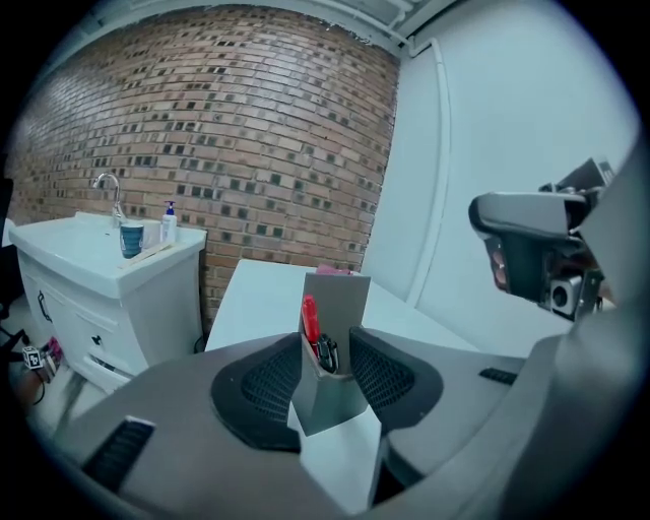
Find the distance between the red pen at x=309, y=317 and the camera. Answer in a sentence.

Along the camera's viewing axis, the red pen at x=309, y=317 is 13.1 cm out.

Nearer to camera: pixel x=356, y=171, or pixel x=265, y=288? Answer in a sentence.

Between pixel x=356, y=171 and pixel x=265, y=288, the one that comes first in depth is pixel x=265, y=288.

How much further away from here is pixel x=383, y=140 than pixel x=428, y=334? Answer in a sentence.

Behind pixel x=428, y=334, at a greater camera distance, sits pixel x=383, y=140, by 39.4 cm.

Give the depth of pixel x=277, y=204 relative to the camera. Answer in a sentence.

The distance between the lens and pixel x=277, y=204 is 67.0 cm.

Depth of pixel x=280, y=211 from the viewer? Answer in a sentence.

From where the picture was taken, pixel x=280, y=211 is about 68.3 cm away.

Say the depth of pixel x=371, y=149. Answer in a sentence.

Along the camera's viewing axis, pixel x=371, y=149 is 74.0 cm out.

